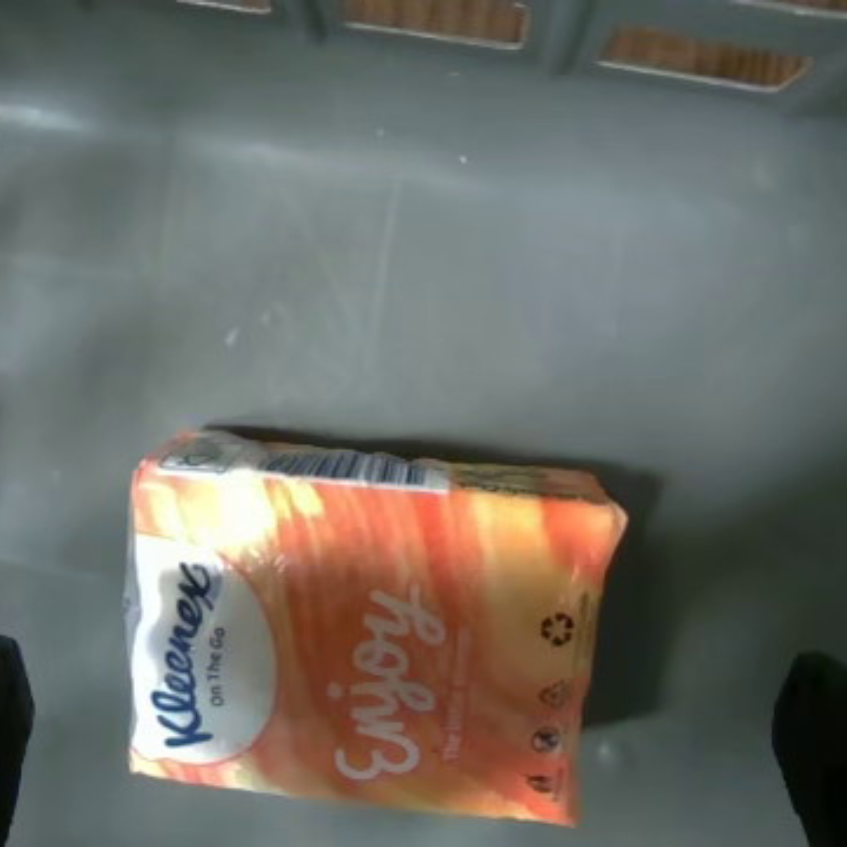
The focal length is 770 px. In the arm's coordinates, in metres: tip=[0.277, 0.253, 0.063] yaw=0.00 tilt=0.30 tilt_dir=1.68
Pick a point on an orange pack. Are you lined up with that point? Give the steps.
Orange pack: at (363, 589)
Where the gripper would land: (406, 642)
Error right in the picture ≈ -0.006 m
Error up in the picture ≈ 0.008 m
Picture right, in the arm's axes = (cos(yaw), sin(yaw)) = (cos(0.00), sin(0.00)) = (1.000, 0.000)
Picture up, in the arm's axes = (-sin(yaw), cos(yaw)) = (0.000, 1.000)
Move = error right × picture right + error up × picture up = -0.006 × (1.000, 0.000) + 0.008 × (0.000, 1.000) = (-0.006, 0.008) m
Target = tip + move = (0.277, 0.253) + (-0.006, 0.008) = (0.271, 0.261) m
Length of the move = √((-0.006)² + 0.008²) = 0.010 m
Lined up (within 0.02 m)? 0.010 < 0.02, so yes
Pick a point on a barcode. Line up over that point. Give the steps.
Barcode: at (342, 467)
Where the gripper would land: (406, 642)
Error right in the picture ≈ -0.010 m
Error up in the picture ≈ 0.024 m
Picture right, in the arm's axes = (cos(yaw), sin(yaw)) = (cos(0.00), sin(0.00)) = (1.000, 0.000)
Picture up, in the arm's axes = (-sin(yaw), cos(yaw)) = (0.000, 1.000)
Move = error right × picture right + error up × picture up = -0.010 × (1.000, 0.000) + 0.024 × (0.000, 1.000) = (-0.010, 0.024) m
Target = tip + move = (0.277, 0.253) + (-0.010, 0.024) = (0.267, 0.277) m
Length of the move = √((-0.010)² + 0.024²) = 0.026 m
Lined up to begin with (within 0.02 m)? 0.026 ≥ 0.02, so no
